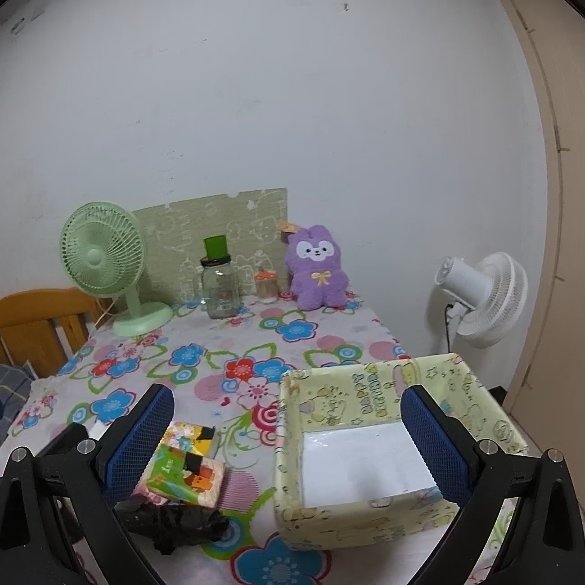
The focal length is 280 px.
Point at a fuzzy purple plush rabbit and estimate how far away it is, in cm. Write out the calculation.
Location: (320, 283)
Edge pixels: (292, 272), (340, 263)
Span in pixels = √((340 − 292)² + (272 − 263)²) = 49 px
Real span ≈ 11.8 cm
Depth = focal length × real span ÷ span in pixels = 280 × 11.8 ÷ 49 = 67.4 cm
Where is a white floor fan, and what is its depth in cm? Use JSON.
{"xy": [490, 291], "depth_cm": 60.5}
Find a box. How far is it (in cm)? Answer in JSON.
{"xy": [342, 411], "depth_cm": 28.0}
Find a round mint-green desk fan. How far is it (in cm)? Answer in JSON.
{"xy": [102, 242], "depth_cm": 46.2}
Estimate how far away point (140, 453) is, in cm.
7.3
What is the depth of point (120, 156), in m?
0.582
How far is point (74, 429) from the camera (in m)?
0.102
